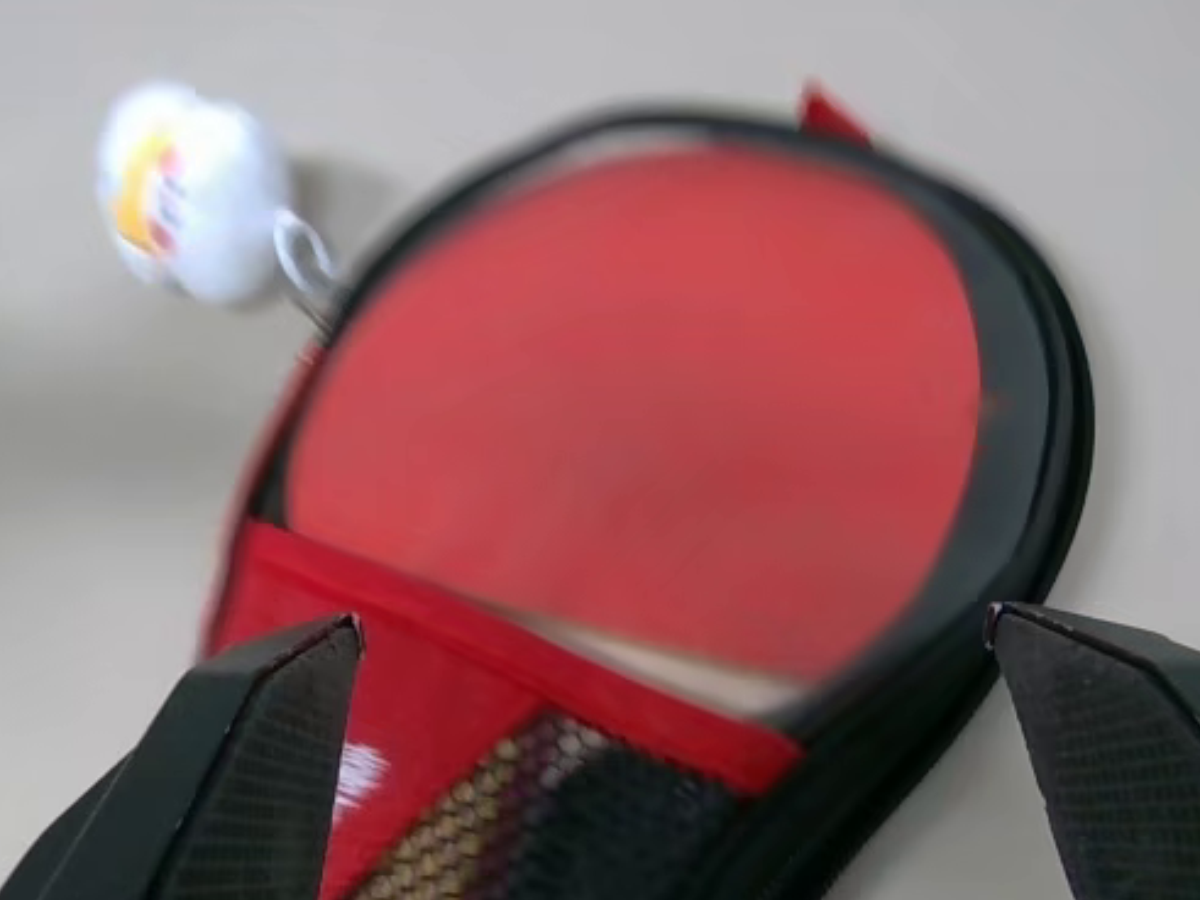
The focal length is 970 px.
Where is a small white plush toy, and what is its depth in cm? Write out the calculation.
Pixel: (191, 172)
Edge pixels: (212, 301), (218, 103)
Size in the image = sqrt((218 - 212)^2 + (301 - 103)^2) = 198 px
True size ≈ 5.7 cm
Depth = focal length * true size / size in the image = 970 * 5.7 / 198 = 27.9 cm
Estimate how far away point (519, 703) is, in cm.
18.5
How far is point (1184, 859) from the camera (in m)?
0.072
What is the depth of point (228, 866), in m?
0.068
